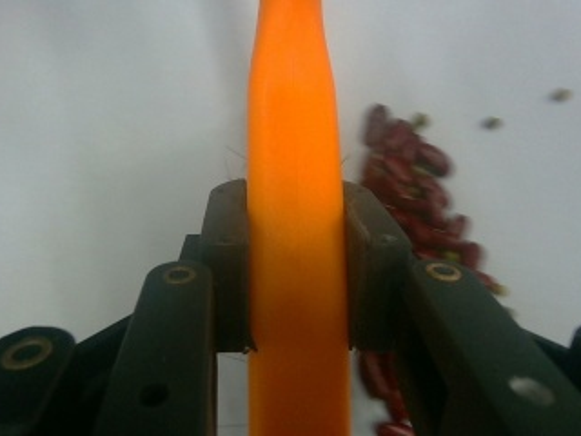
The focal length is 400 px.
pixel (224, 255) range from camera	7.5 cm
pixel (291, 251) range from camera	8.2 cm
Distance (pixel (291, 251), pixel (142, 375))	4.0 cm
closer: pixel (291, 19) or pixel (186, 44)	pixel (291, 19)
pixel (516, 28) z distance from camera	16.8 cm
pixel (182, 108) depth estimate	16.7 cm
